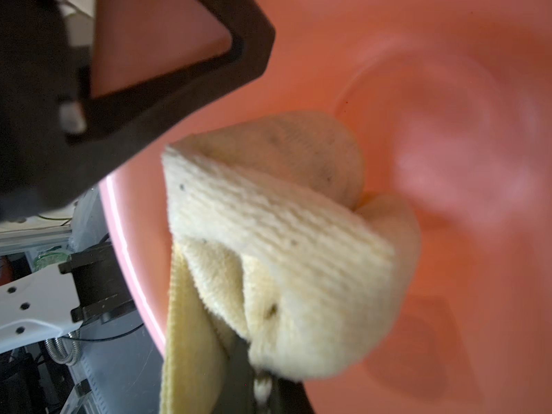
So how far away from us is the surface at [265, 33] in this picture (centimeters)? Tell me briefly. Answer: The range from the camera to the surface at [265, 33] is 8.0cm.
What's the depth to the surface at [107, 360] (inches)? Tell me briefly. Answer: The camera is separated from the surface at [107, 360] by 18.4in.
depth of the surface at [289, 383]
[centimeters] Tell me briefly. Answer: The z-distance from the camera to the surface at [289, 383] is 6.4cm.
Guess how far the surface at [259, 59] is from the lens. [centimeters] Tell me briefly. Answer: The estimated depth of the surface at [259, 59] from the camera is 8.3cm.
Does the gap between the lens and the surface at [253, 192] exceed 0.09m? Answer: No.
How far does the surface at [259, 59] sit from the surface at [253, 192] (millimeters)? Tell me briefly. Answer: The real-world distance between the surface at [253, 192] and the surface at [259, 59] is approximately 52mm.
